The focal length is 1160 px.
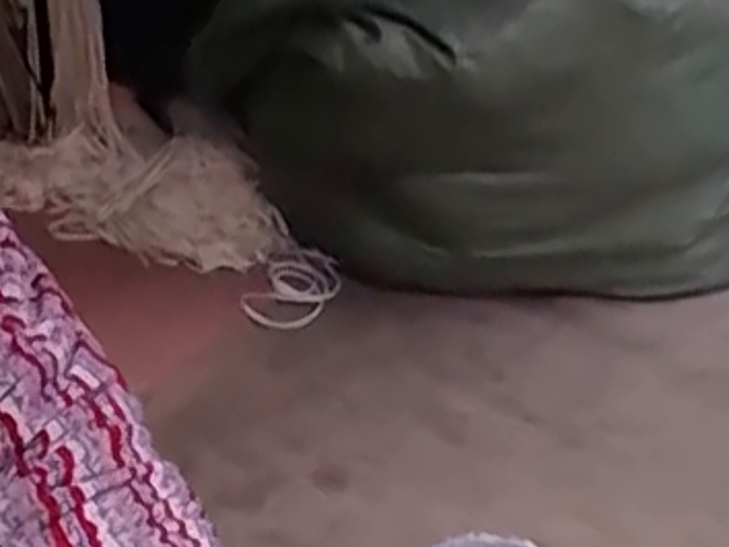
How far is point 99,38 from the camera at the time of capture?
193.1 centimetres

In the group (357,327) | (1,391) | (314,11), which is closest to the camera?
(1,391)

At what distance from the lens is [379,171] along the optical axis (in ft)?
4.651

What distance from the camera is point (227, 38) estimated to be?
1.586 meters

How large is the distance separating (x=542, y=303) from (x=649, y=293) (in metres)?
0.142

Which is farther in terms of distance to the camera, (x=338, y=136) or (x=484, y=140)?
(x=338, y=136)

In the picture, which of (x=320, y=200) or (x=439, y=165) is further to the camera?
(x=320, y=200)

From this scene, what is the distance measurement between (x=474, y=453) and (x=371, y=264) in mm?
388

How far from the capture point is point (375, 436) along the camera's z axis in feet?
4.122

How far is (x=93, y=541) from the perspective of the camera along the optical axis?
271mm

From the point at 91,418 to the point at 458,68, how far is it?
101.5cm

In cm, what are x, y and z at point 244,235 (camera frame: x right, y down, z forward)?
(-17.3, -5.5, 165.9)

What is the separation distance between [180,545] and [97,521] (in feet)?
0.068

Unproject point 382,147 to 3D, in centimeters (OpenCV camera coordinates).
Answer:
(2.0, -14.9, 137.3)

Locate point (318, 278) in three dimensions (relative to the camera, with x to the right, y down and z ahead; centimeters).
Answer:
(-6.3, 0.7, 157.2)

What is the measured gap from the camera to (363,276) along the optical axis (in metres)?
1.606

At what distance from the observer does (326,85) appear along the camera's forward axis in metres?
1.378

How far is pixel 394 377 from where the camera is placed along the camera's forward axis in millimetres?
1444

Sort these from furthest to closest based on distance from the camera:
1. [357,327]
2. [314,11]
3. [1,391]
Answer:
[357,327] → [314,11] → [1,391]

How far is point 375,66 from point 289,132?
0.226 m

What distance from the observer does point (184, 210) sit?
1638 millimetres

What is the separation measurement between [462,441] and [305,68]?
1.582 feet
